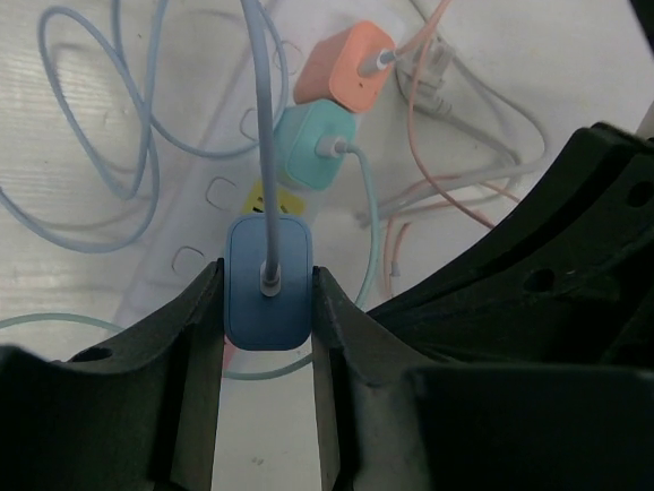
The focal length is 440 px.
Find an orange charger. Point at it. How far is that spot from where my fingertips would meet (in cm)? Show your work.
Where the fingertips would meet: pixel (272, 275), depth ≈ 14.9 cm
Orange charger: pixel (330, 77), depth ≈ 21.4 cm
Forward = object depth - fingertip depth = 21.4 - 14.9 = 6.5 cm
Right of the fingertips ≈ 2.6 cm
Down from the fingertips ≈ -8.8 cm
Distance = sqrt(forward^2 + right^2 + down^2) = sqrt(6.5^2 + 2.6^2 + (-8.8)^2) = 11.2 cm
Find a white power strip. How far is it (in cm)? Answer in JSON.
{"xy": [320, 1], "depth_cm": 25.8}
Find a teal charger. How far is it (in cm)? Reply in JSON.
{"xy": [308, 122], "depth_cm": 21.4}
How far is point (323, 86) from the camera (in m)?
0.22
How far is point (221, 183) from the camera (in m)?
0.26
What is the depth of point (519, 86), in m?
0.35
